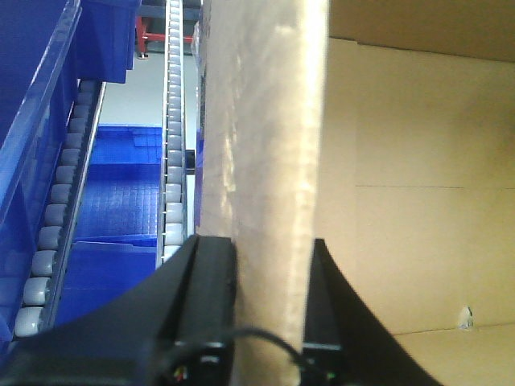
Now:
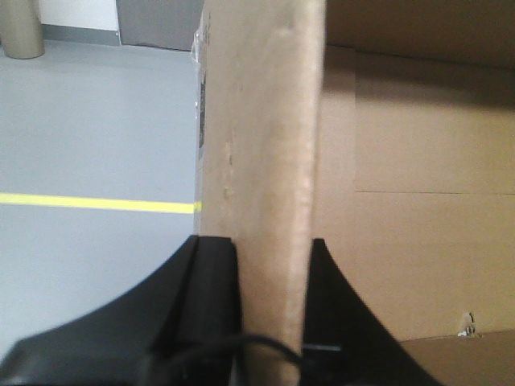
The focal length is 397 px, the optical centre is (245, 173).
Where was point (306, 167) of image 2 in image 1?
moved
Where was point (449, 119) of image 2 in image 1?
[449, 118]
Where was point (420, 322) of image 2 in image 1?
[420, 321]
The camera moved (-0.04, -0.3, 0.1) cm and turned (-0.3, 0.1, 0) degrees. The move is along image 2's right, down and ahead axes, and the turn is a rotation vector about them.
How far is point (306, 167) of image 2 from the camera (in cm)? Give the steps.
Match in image 1: it moved, so can't triangulate
Depth by eye ≈ 8.3 cm
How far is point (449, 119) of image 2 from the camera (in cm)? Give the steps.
Match in image 1: (449, 118)
Lens distortion: small
Without the rotation = (449, 118) rotated by (0.3, -0.1, 0) degrees = (448, 116)
Parallax in y = 116 - 119 = -3 px, too small to triangulate
Depth by eye ≈ 37.8 cm
